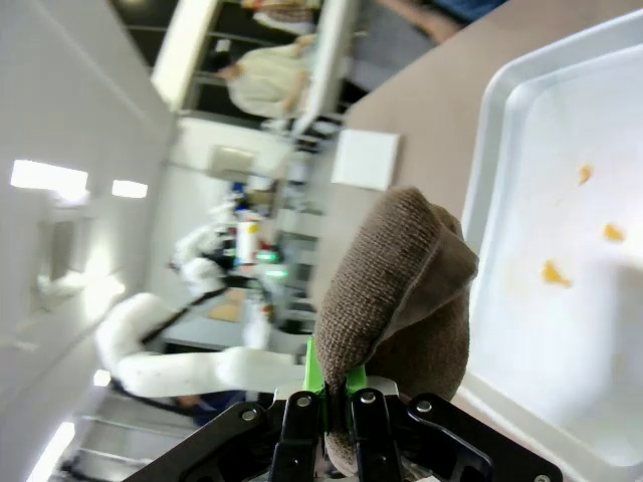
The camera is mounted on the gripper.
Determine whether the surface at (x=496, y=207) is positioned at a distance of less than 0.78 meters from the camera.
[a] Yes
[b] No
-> a
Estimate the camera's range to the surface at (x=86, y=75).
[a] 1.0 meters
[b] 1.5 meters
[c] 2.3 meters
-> c
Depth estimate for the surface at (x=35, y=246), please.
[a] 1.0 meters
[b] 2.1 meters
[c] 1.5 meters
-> b
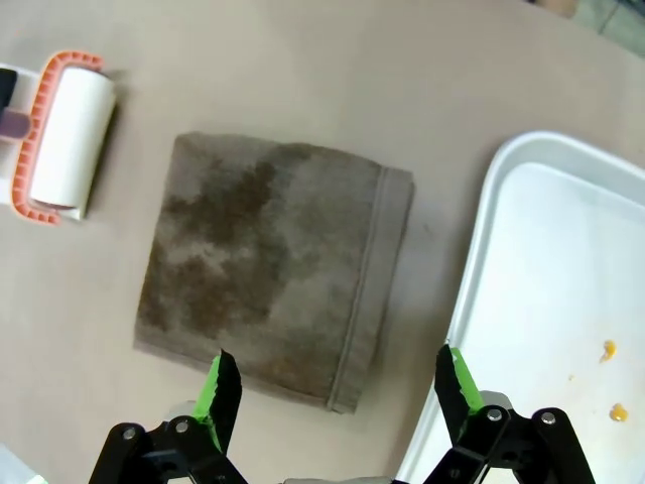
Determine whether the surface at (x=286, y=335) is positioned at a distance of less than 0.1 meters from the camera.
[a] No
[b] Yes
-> a
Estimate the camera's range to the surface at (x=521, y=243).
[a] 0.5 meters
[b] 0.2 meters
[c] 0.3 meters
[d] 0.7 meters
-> b
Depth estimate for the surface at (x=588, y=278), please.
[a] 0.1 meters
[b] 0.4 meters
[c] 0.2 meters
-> c
